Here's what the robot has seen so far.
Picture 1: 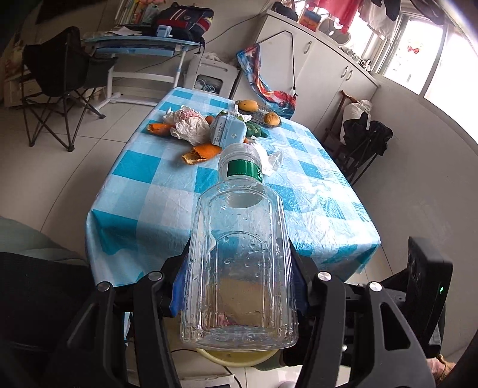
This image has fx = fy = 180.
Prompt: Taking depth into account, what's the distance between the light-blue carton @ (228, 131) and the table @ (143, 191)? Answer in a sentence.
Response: The distance is about 14.7 centimetres.

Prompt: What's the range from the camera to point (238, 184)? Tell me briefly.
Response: Looks like 11.5 centimetres.

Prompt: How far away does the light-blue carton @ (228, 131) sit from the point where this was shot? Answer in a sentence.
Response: It's roughly 26.1 centimetres from the lens.

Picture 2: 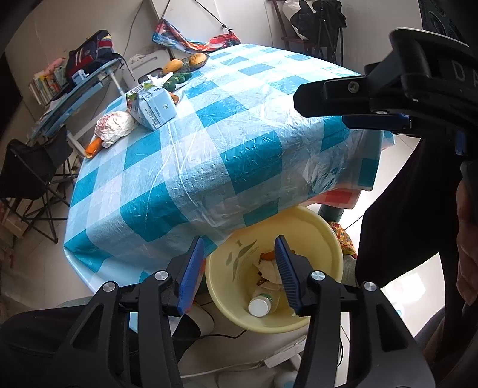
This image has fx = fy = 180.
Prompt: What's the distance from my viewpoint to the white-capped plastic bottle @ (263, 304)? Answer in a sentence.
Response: The white-capped plastic bottle @ (263, 304) sits about 28.5 centimetres away.

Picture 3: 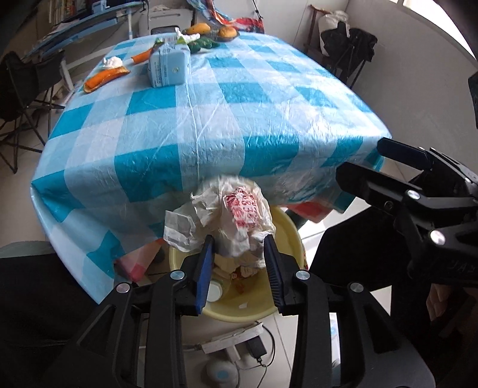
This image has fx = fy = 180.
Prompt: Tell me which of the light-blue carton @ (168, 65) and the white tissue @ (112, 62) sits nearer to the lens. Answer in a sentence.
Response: The light-blue carton is closer to the camera.

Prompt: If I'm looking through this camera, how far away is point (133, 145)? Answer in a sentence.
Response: It's roughly 12.9 centimetres from the lens.

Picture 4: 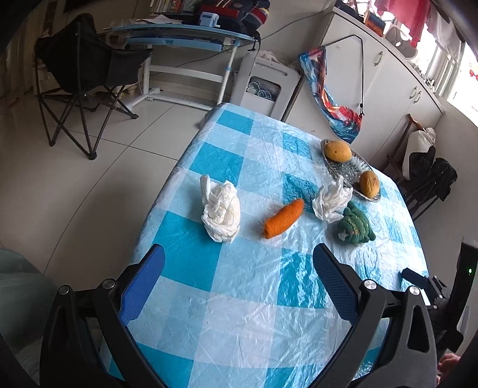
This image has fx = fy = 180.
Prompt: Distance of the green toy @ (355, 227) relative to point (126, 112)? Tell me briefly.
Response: Best guess: 117.9 centimetres.

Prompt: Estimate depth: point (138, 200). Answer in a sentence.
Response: The depth is 62.4 centimetres.

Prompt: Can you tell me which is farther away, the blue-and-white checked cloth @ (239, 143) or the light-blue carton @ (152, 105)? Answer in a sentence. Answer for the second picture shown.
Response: The light-blue carton lies farther out.

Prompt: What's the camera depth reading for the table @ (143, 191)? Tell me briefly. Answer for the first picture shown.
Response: About 19.4 centimetres.

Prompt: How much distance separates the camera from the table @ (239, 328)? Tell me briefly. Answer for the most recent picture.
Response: 10.8 centimetres.

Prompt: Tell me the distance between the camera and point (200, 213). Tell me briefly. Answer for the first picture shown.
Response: Depth: 10.5 centimetres.

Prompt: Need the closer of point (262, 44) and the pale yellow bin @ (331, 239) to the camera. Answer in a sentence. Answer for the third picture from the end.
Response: Pretty sure it's the pale yellow bin @ (331, 239).

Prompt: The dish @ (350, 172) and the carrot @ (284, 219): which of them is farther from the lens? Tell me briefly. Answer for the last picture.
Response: The dish, I'd say.

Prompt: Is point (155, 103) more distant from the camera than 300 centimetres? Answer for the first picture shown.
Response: No

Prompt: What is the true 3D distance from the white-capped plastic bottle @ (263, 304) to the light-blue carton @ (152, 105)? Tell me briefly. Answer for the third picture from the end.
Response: approx 35.8 centimetres

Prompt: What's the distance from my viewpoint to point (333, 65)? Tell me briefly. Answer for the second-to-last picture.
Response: About 91.2 centimetres from the camera.

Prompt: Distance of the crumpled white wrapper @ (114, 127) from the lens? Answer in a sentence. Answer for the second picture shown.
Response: I'd estimate 22.1 centimetres.

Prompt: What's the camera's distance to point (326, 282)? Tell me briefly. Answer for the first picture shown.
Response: Estimated at 6.8 centimetres.

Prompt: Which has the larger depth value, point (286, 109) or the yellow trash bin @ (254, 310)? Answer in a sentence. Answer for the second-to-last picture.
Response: It's the yellow trash bin @ (254, 310).

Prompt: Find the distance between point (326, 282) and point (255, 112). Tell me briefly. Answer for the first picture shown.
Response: Close to 54.6 centimetres.

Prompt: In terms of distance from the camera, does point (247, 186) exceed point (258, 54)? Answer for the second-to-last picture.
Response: No

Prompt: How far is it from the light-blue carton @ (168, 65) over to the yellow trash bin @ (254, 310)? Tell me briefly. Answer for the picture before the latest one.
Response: Close to 36.3 centimetres.

